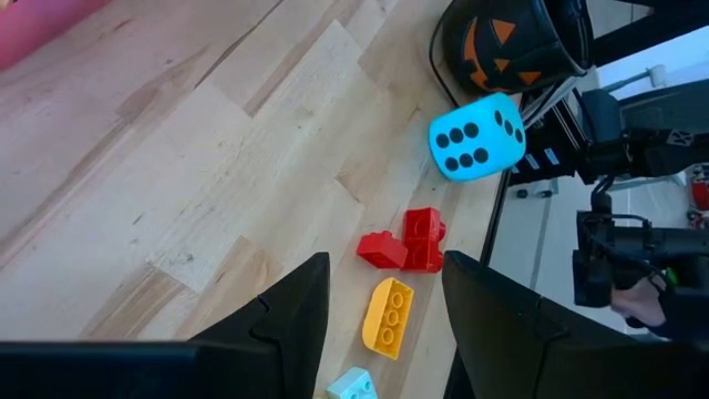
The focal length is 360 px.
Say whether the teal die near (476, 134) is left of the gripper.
no

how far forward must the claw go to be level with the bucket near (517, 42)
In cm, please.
33.6 cm

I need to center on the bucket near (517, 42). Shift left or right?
right

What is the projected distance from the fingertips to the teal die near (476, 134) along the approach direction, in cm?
28.2 cm

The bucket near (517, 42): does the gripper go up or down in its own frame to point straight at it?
up

